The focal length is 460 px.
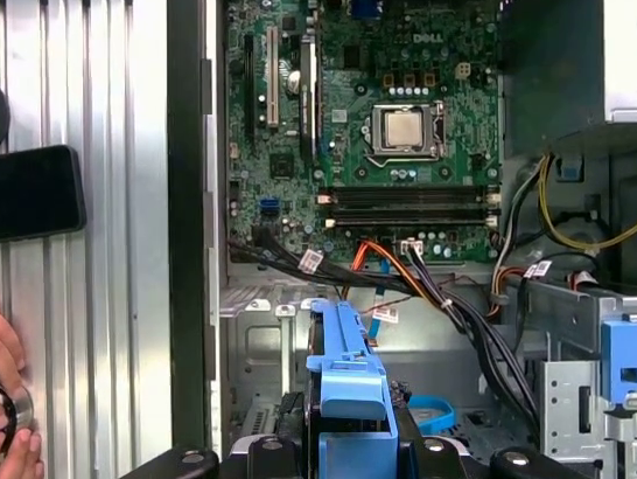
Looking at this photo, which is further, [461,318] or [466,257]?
[466,257]

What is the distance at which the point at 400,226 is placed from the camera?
1.338 feet

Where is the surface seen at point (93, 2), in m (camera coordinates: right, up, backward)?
(-0.211, 0.222, -0.425)

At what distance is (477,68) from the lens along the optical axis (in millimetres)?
406

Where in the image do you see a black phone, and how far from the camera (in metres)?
(8,194), 0.416 metres

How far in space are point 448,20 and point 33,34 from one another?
0.386 m

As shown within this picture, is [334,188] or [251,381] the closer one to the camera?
[334,188]

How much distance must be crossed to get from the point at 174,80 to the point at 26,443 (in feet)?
1.209

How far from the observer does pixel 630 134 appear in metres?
0.313

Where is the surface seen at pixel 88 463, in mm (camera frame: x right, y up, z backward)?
(-218, -212, -435)

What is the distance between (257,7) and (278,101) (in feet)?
0.291

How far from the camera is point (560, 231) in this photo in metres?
0.425

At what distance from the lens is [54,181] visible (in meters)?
0.414

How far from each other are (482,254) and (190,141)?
0.281m

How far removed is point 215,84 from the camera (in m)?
0.265

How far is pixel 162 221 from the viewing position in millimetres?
430

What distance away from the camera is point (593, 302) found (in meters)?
0.281

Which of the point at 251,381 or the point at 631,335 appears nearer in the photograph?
the point at 631,335
